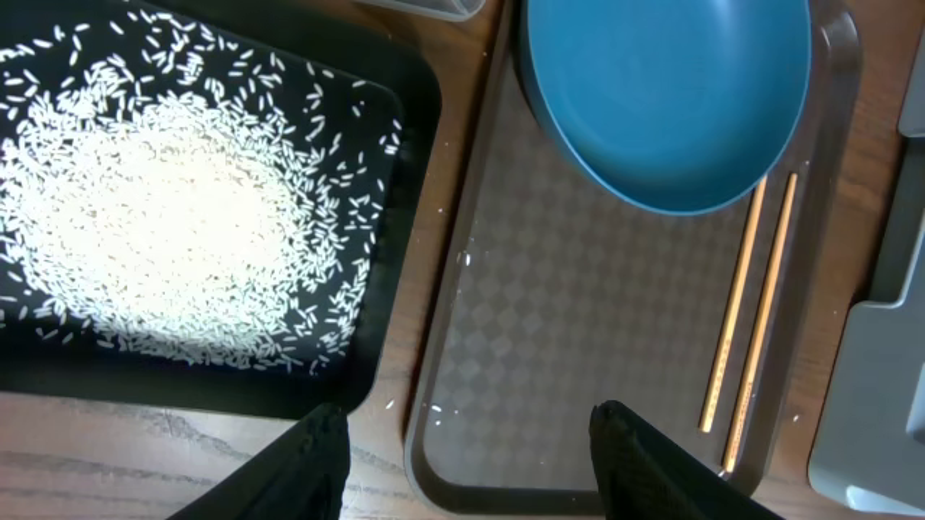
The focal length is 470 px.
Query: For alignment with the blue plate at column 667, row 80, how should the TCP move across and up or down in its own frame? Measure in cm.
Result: right: 13.6 centimeters, then up: 4.3 centimeters
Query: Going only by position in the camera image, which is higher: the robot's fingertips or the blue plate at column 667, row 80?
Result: the blue plate at column 667, row 80
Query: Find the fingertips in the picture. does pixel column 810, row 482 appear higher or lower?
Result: lower
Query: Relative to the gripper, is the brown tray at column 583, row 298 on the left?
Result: no
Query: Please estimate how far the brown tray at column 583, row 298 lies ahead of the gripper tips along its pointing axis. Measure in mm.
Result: 200 millimeters
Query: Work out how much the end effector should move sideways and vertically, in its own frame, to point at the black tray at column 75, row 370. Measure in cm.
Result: left: 17.6 centimeters, then down: 6.5 centimeters
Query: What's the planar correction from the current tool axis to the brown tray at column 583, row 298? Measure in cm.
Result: right: 7.8 centimeters, then down: 8.8 centimeters
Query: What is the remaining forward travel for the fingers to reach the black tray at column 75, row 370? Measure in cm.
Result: 9.5 centimeters
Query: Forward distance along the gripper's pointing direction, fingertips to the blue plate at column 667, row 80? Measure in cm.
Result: 26.7 centimeters
